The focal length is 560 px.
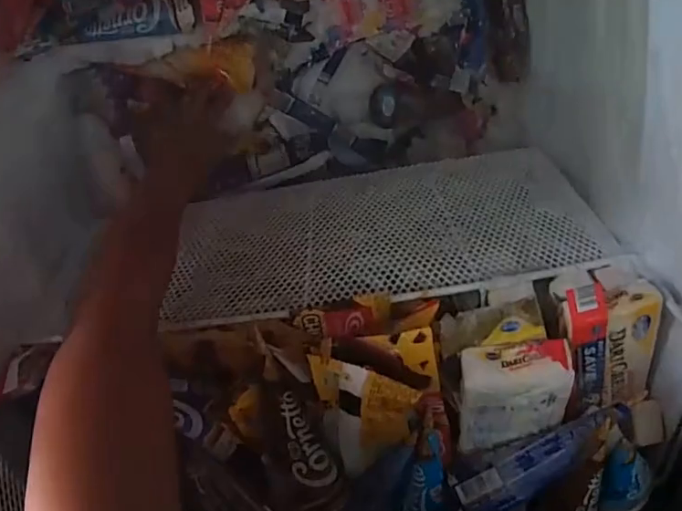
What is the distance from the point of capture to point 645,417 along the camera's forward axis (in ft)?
1.247

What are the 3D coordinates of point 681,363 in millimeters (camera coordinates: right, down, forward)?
(250, 83, 352)

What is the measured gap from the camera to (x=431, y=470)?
37.6cm

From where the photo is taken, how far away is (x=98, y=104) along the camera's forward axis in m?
0.585

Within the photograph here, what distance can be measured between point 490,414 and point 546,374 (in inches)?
2.06

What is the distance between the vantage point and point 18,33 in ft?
1.269

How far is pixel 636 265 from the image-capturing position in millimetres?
381

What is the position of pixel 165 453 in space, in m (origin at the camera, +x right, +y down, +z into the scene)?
(-0.079, 0.092, 0.238)

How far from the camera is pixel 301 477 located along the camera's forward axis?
1.195 ft

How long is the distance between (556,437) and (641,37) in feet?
0.948

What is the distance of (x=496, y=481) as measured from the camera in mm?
360

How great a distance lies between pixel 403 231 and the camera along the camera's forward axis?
473mm

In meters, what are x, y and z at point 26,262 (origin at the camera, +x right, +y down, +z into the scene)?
(-0.304, 0.011, 0.484)

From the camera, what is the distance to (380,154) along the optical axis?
698 mm
